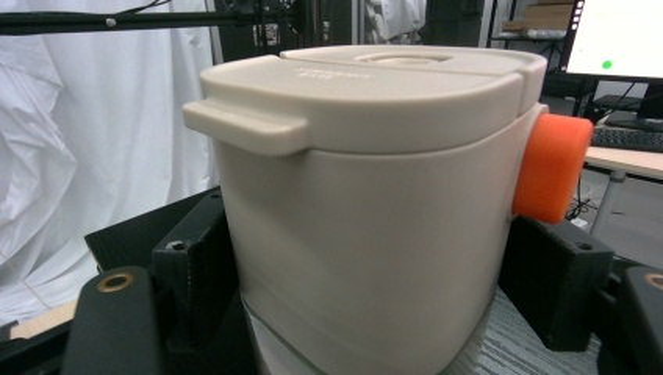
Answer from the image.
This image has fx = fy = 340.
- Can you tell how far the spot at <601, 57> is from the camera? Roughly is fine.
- 45in
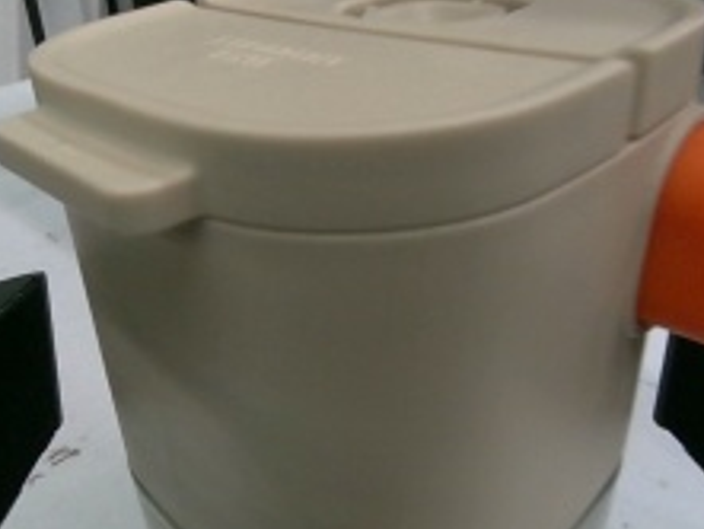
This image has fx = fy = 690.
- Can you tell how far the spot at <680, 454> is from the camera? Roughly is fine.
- 7in
